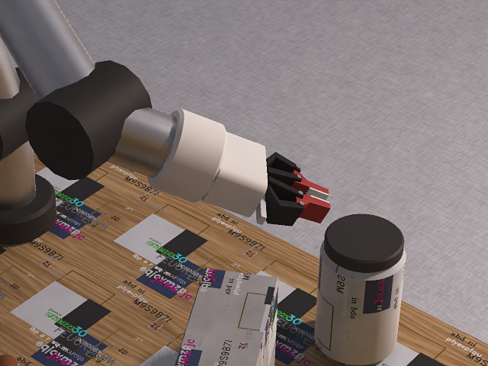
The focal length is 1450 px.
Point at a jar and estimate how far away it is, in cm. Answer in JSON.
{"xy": [360, 289], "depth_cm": 137.7}
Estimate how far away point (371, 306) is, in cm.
139.1
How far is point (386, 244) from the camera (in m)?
1.384
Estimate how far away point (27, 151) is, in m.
1.551
